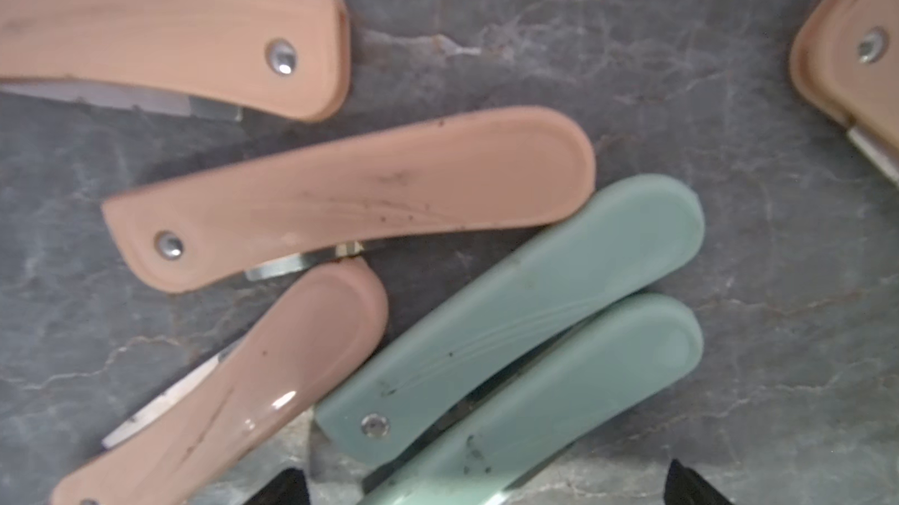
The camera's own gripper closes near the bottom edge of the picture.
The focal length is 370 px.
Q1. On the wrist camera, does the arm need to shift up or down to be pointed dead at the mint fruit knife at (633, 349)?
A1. up

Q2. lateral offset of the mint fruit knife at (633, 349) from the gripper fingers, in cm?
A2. right: 3.5 centimeters

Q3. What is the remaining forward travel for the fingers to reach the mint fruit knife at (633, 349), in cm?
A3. 1.0 centimeters

